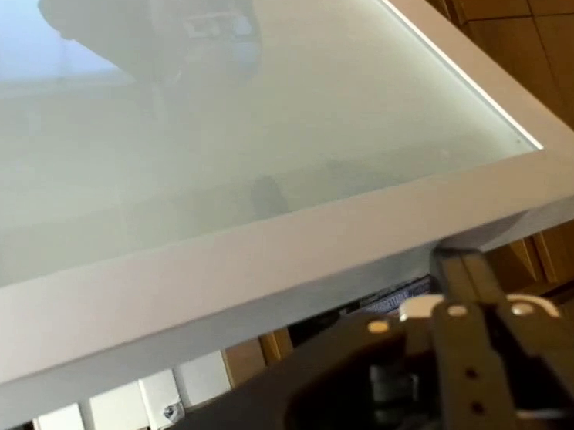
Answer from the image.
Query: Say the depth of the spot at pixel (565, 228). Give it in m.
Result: Its depth is about 0.693 metres.
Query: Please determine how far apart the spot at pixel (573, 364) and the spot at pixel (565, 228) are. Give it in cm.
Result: Just about 67.3 centimetres.
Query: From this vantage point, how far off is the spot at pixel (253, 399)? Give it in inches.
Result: I'd estimate 3.9 inches.
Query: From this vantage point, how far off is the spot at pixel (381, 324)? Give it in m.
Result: 0.119 metres, roughly.
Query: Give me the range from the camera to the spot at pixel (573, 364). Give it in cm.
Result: Roughly 9.4 centimetres from the viewpoint.
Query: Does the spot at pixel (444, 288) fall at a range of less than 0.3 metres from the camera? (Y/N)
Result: Y
